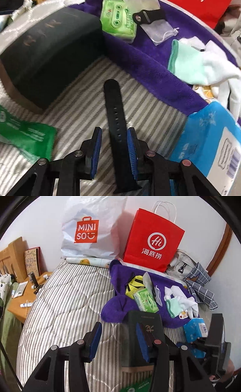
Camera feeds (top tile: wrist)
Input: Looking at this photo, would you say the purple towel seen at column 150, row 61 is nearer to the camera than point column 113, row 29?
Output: Yes
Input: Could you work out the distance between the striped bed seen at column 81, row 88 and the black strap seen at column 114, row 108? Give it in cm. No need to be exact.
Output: Just about 5 cm.
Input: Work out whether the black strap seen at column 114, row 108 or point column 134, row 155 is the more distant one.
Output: I think the black strap seen at column 114, row 108.
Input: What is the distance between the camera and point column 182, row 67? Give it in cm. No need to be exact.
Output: Close to 16 cm.
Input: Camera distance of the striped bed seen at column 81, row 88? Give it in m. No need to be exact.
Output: I'd estimate 0.14 m.
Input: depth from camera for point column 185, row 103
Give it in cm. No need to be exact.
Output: It's roughly 13 cm from the lens.
